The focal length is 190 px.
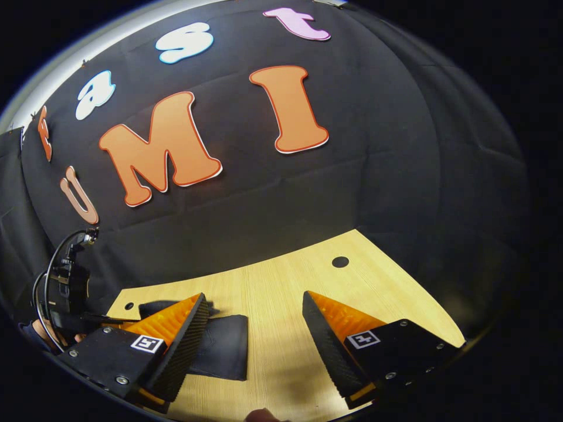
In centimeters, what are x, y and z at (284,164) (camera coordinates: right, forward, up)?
(1.3, 54.1, 15.4)

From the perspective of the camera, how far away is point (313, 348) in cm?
30.7

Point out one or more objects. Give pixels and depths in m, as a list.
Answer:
- folded jeans [223,346]: 0.332 m

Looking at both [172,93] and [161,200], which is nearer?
[172,93]

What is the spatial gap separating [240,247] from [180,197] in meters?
0.28

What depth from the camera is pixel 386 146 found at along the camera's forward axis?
0.58m

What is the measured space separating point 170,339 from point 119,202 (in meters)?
0.64

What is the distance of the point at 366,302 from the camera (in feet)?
1.30

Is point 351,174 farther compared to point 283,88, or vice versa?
point 351,174

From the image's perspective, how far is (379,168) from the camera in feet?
2.04

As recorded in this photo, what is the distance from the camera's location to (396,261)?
0.82 meters

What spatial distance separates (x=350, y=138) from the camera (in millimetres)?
554

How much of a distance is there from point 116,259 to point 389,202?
121.1cm

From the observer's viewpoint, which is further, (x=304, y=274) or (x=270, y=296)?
(x=304, y=274)

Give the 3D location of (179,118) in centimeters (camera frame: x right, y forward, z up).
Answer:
(-26.8, 40.7, 29.8)

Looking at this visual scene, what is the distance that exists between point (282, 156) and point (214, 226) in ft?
1.08

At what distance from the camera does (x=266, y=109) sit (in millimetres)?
458

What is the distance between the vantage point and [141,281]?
0.64 m
